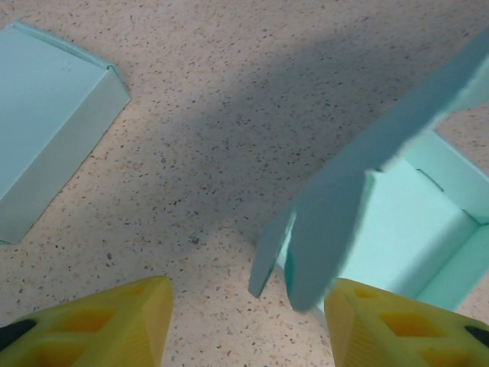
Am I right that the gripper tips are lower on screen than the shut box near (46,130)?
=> Yes.
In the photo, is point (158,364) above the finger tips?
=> No.
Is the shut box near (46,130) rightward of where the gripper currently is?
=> No.
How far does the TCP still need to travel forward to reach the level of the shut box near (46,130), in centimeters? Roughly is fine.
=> 14 centimeters ahead.
